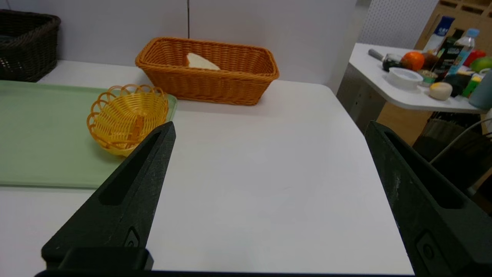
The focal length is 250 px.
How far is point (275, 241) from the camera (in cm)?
30.6
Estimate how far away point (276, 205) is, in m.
0.350
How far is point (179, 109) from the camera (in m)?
0.518
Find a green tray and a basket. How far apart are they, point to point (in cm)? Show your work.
Green tray: at (52, 155), depth ≈ 37.0 cm
Basket: at (235, 85), depth ≈ 51.0 cm
Gap across the image ≈ 29.9 cm
Depth gap = 51.0 − 37.0 = 14.0 cm
Distance = √(gap across the image² + depth gap²) = √(29.9² + 14.0²) = 33.0 cm
